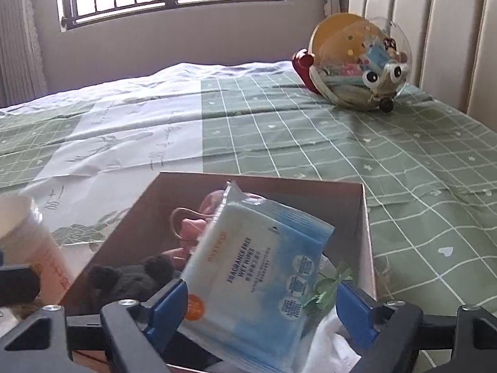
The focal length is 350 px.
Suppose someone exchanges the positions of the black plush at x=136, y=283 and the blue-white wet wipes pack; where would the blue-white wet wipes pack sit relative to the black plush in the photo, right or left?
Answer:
left
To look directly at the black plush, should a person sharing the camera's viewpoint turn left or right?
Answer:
left
